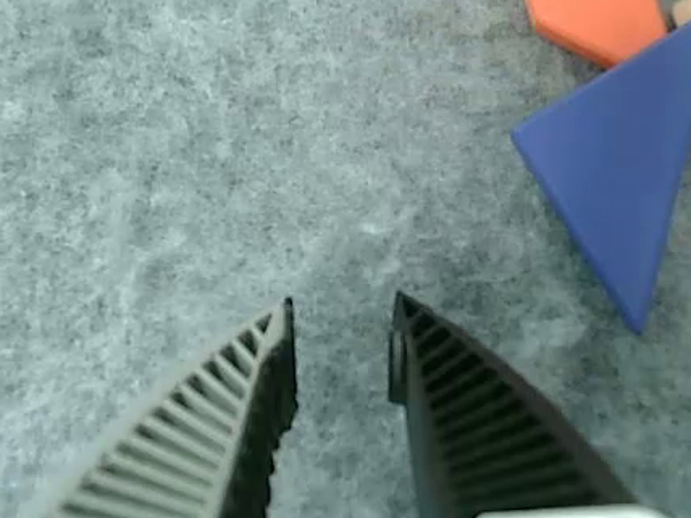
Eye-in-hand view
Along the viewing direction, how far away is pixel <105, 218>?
160 millimetres
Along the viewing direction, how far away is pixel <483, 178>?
155 millimetres
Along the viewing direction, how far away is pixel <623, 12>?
149 millimetres
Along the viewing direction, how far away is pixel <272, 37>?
164 millimetres
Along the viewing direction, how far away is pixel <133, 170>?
162 millimetres
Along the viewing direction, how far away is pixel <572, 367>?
147 millimetres
